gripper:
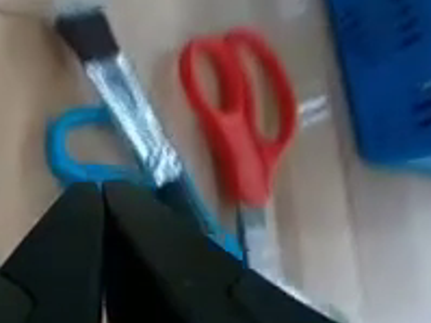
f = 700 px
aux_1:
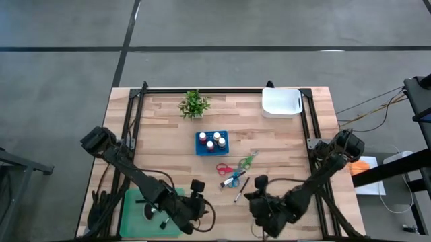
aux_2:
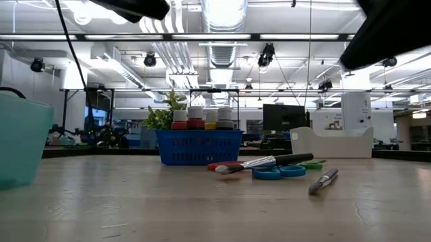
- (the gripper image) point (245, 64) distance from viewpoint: 11.8 inches.
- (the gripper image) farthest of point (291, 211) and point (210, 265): Point (291, 211).
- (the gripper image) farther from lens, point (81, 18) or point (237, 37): Point (237, 37).
